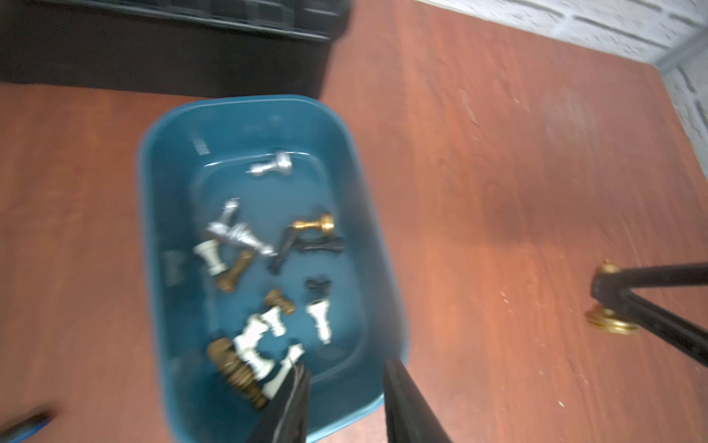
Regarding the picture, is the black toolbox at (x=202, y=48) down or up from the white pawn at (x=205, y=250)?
Up
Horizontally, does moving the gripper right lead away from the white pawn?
Yes
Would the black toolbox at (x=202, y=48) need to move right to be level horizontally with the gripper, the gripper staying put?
Yes
